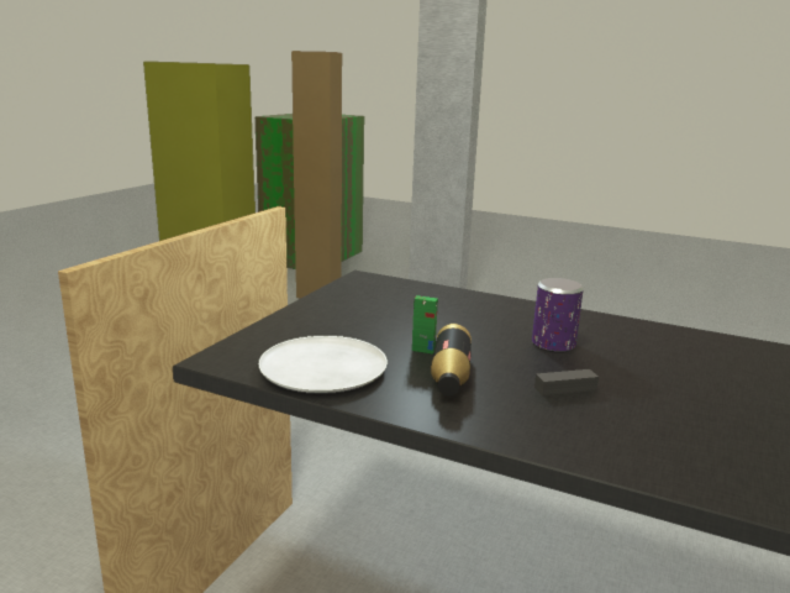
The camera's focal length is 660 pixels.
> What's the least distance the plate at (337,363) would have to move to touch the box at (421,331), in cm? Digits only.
6.1
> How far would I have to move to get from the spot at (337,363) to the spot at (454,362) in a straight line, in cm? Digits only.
19.6
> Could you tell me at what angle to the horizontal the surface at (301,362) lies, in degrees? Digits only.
0
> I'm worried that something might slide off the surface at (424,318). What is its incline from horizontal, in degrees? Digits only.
90
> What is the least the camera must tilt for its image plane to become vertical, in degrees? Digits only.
19
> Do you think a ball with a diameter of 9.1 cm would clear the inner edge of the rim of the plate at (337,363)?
Yes
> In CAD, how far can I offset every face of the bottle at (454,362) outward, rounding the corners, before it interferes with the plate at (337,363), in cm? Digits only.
7.0
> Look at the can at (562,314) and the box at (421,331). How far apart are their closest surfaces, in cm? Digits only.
17.3
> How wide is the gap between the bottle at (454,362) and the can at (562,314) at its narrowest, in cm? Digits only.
12.6
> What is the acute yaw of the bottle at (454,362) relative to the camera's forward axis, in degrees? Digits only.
7
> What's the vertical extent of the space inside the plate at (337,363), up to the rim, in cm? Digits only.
1.2
